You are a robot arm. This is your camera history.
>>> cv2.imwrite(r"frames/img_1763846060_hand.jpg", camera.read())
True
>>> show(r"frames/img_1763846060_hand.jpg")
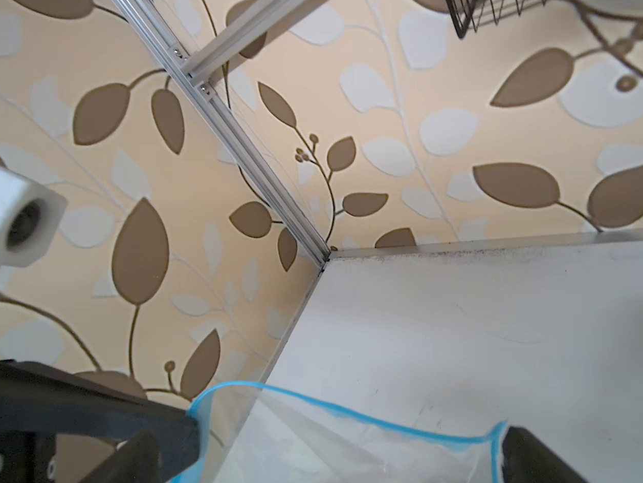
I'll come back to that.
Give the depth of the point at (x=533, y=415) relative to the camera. I'd estimate 34.6 cm.
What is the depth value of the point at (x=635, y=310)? About 35.8 cm from the camera.
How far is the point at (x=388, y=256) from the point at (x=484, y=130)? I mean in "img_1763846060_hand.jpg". My estimate is 27.3 cm.
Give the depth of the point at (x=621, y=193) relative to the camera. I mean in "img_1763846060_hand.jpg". Approximately 41.5 cm.
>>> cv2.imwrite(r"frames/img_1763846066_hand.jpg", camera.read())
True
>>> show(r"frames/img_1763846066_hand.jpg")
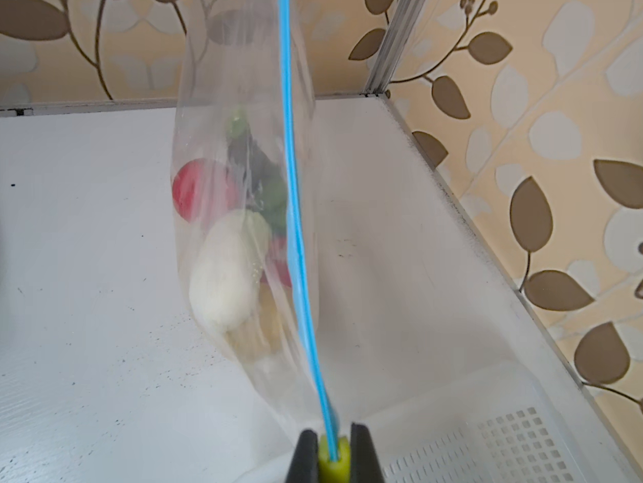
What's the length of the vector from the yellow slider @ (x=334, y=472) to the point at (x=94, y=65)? I get 65.6 cm.
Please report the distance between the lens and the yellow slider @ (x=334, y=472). Maybe 8.2 cm.
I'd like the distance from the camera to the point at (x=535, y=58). Approximately 51.2 cm.
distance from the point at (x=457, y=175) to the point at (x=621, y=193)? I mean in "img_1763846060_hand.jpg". approx 19.3 cm
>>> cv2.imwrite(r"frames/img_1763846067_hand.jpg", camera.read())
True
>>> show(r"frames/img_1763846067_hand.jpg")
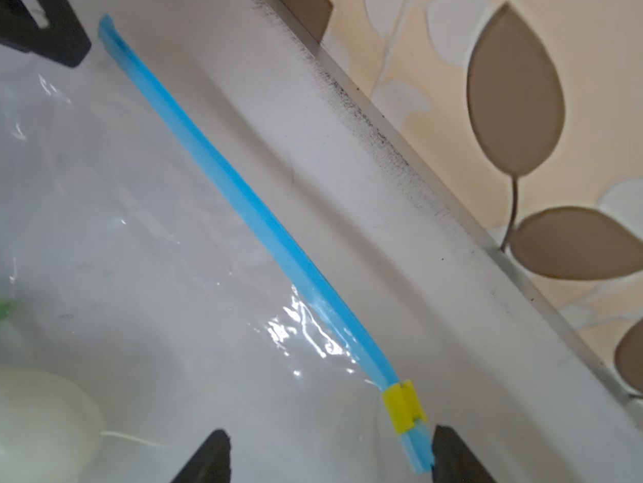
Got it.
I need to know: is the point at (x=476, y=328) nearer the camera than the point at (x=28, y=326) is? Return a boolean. False
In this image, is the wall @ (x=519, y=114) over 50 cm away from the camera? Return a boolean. False
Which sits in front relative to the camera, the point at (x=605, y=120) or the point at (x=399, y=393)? The point at (x=399, y=393) is nearer the lens.
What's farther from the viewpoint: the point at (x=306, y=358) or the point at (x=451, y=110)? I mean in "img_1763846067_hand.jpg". The point at (x=451, y=110), it's more distant.
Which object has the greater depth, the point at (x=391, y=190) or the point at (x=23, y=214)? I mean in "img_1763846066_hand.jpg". The point at (x=391, y=190) is deeper.
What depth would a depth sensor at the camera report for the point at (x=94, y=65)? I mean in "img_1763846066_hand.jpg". Close to 54.7 cm.
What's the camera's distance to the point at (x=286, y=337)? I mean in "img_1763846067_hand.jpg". Maybe 22.0 cm.
